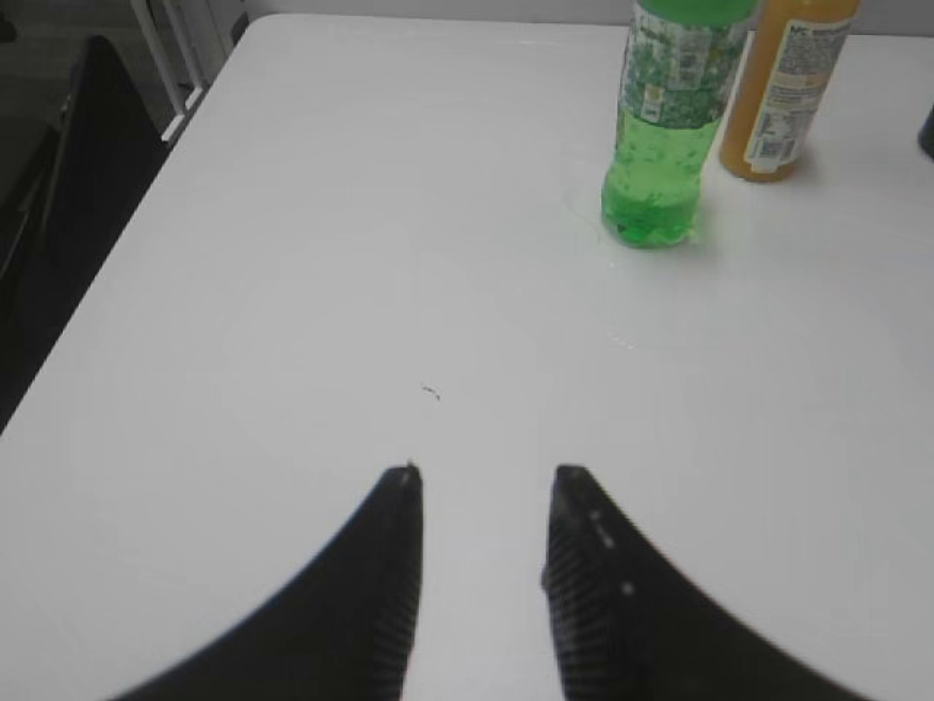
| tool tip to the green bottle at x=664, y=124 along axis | 30.2 centimeters |
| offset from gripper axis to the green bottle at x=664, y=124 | Right 10.0 centimeters / up 4.0 centimeters |
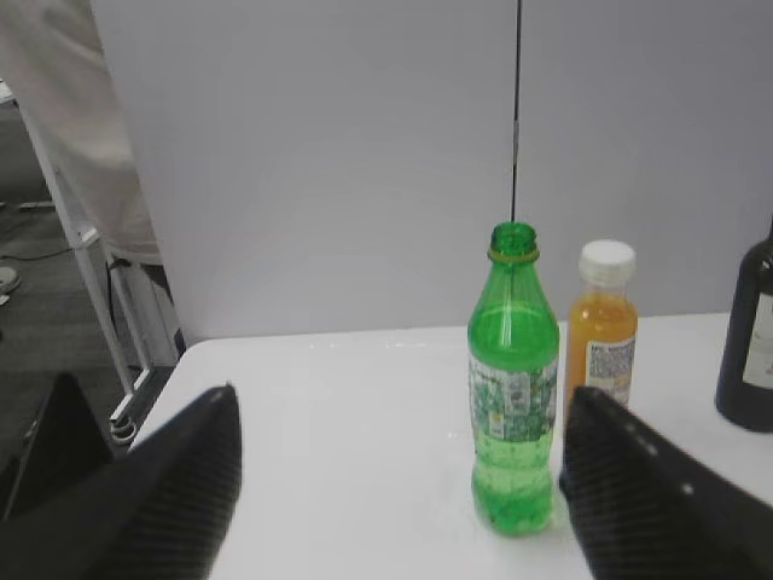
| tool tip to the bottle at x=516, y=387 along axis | 23.3 centimeters |
